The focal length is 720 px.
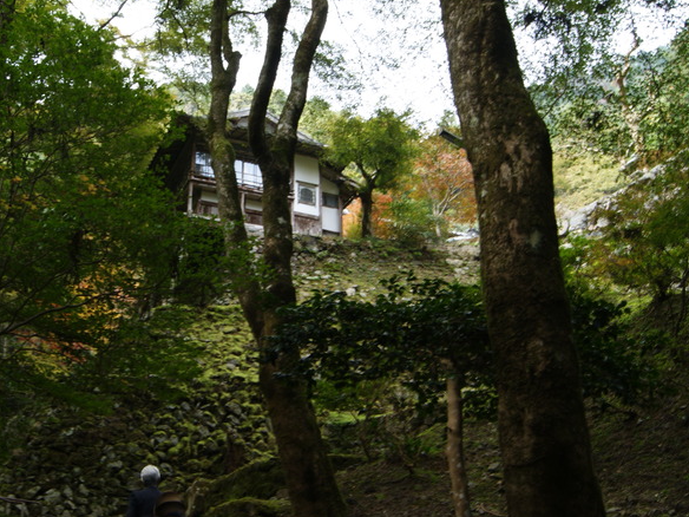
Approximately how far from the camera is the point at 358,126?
24889mm

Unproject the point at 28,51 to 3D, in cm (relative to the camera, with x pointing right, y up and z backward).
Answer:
(-204, 134, -440)

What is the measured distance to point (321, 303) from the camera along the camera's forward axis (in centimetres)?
592

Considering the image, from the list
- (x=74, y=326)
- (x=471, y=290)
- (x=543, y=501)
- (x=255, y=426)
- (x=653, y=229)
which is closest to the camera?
(x=543, y=501)

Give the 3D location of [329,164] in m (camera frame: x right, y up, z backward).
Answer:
(-0.62, 3.62, -27.84)

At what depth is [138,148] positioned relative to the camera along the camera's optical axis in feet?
16.2

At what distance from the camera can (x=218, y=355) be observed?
661 inches

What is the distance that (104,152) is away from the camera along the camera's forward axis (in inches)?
186

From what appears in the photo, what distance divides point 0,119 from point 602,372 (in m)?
4.81

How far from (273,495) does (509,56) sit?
7604mm

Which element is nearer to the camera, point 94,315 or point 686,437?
point 94,315

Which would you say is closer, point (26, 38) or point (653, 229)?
point (26, 38)

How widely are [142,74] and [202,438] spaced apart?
34.9 ft

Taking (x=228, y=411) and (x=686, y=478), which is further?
(x=228, y=411)

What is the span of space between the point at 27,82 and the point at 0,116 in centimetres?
28

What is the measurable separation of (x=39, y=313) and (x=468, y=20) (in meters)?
3.52

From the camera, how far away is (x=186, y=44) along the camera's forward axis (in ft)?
42.3

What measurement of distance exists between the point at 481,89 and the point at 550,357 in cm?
182

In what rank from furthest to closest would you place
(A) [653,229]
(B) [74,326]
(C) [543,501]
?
(A) [653,229] → (B) [74,326] → (C) [543,501]

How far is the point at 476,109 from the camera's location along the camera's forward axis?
193 inches

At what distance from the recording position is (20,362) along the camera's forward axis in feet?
16.0

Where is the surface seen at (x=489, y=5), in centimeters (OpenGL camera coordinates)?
(97, 173, -506)

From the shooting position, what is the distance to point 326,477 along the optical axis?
28.0ft
